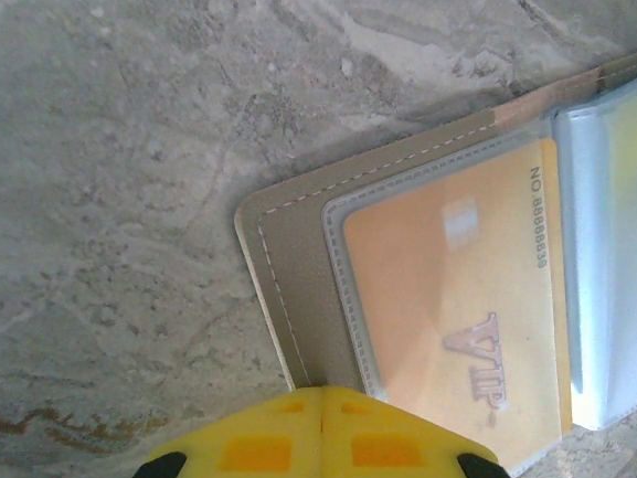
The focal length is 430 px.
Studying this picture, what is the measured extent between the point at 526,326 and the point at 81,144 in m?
0.106

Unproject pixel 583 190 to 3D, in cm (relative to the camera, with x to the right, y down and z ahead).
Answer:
(6.4, -1.2, 10.4)

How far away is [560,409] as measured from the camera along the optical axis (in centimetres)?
12.3

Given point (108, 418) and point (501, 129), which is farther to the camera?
point (501, 129)

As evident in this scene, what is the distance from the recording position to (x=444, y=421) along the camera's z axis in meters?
0.104

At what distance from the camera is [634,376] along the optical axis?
0.411 feet

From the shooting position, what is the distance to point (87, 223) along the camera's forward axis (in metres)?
0.065

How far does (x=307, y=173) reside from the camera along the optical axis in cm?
8.0

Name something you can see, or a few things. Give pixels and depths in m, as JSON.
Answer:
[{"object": "marbled table", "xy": [101, 147], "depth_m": 0.064}, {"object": "flat gray folding card holder", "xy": [296, 241], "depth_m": 0.081}, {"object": "yellow-orange VIP credit card", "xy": [442, 301], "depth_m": 0.096}]

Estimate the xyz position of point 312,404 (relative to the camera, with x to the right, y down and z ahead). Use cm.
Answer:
(-0.1, 3.0, 7.8)

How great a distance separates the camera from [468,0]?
0.295 ft

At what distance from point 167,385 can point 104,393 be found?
0.034 ft

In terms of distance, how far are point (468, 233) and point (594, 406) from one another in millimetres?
73

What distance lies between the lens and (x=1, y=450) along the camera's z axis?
0.067 m

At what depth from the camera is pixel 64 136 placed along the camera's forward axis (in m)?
0.062

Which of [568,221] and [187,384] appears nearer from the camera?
[187,384]

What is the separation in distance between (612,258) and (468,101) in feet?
0.183
